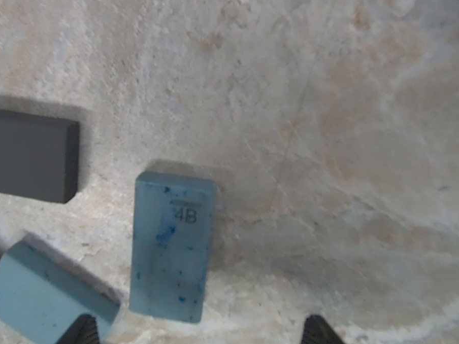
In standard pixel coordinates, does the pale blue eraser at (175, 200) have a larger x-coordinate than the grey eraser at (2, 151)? yes
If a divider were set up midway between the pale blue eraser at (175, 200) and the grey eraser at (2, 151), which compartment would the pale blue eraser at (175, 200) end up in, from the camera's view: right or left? right
